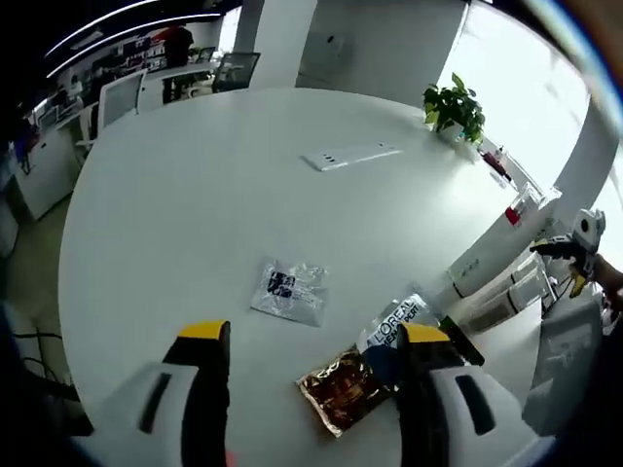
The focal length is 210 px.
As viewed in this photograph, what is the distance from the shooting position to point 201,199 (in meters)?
0.228

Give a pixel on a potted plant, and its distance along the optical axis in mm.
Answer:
(455, 109), 635 mm

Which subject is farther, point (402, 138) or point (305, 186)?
point (402, 138)

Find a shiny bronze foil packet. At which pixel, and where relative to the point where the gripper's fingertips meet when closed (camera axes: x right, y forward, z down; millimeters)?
(341,387), offset (23, 7, 74)

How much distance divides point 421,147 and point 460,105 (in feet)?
1.404

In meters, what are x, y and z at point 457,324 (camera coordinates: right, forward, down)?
(0.171, 0.186, 0.110)

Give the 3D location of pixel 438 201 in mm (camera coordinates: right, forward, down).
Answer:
(244, 352, -63)

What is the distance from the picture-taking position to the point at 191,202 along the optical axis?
0.221 meters

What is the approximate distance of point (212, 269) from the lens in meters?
0.176

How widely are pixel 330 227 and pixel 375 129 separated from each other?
45.3 centimetres

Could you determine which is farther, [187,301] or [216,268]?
[216,268]

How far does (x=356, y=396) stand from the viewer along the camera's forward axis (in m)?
0.127

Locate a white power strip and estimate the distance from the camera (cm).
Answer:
(350, 156), 37.7 cm

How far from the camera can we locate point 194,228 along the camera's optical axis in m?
0.200

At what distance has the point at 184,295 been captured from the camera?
153mm

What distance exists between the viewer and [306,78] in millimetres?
2705

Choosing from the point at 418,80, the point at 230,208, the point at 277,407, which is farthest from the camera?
the point at 418,80

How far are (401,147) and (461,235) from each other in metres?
0.313

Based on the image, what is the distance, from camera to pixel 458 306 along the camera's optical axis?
203 mm

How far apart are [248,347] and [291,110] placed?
0.570m
